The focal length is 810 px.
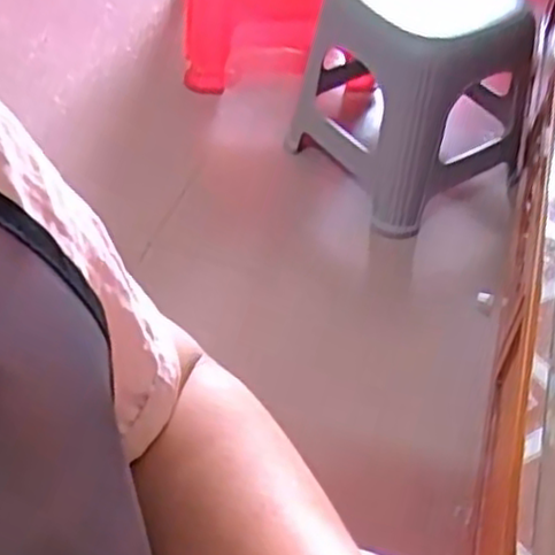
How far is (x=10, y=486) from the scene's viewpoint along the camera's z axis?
0.19 meters

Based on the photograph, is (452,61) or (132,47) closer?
(452,61)

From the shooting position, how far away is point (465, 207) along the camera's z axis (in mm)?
1233

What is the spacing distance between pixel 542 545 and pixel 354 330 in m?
0.96

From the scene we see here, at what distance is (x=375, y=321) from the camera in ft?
4.22

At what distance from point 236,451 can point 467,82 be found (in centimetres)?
98.3

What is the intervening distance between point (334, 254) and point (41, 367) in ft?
3.71

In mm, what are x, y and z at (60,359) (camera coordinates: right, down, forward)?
(-57, 22, 215)

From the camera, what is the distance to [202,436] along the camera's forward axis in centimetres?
31.8

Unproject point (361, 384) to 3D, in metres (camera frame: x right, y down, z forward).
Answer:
(0.139, 0.177, 1.319)

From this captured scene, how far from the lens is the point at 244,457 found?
1.025 feet

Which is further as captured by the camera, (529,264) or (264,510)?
(529,264)

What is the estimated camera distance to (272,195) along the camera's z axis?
139.3cm

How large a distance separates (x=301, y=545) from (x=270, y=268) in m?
1.16

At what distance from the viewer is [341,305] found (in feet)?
4.37

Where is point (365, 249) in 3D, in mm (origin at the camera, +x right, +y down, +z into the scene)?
(141, -43, 1274)

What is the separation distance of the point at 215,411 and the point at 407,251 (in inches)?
36.64

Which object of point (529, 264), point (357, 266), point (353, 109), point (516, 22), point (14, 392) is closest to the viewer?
point (14, 392)

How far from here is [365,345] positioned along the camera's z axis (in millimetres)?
1306

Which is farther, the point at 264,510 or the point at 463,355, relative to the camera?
the point at 463,355

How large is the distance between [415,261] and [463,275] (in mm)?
86

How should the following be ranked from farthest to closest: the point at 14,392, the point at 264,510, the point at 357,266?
the point at 357,266, the point at 264,510, the point at 14,392

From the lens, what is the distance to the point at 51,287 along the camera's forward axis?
8.58 inches
